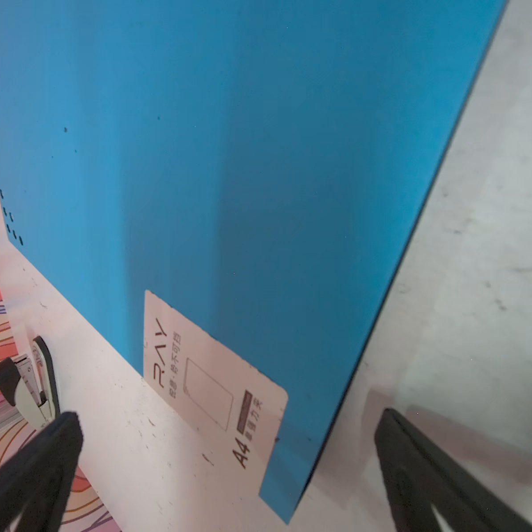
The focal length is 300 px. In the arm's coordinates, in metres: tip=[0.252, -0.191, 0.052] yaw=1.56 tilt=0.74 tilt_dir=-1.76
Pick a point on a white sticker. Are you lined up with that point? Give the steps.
White sticker: at (216, 390)
Spot straight below the gripper: (264, 389)
Error right in the image ≈ -0.024 m
Error up in the image ≈ -0.013 m
Image right, in the arm's axes = (cos(yaw), sin(yaw)) = (cos(1.56), sin(1.56)) = (0.011, 1.000)
Image up, in the arm's axes = (-sin(yaw), cos(yaw)) = (-1.000, 0.011)
Move = error right * image right + error up * image up = -0.024 * (0.011, 1.000) + (-0.013) * (-1.000, 0.011) = (0.013, -0.024) m
Goal = tip + move = (0.252, -0.191) + (0.013, -0.024) = (0.265, -0.215) m
Distance to move = sqrt(0.013^2 + (-0.024)^2) = 0.027 m
Lined up (within 0.02 m)? 0.027 >= 0.02, so no
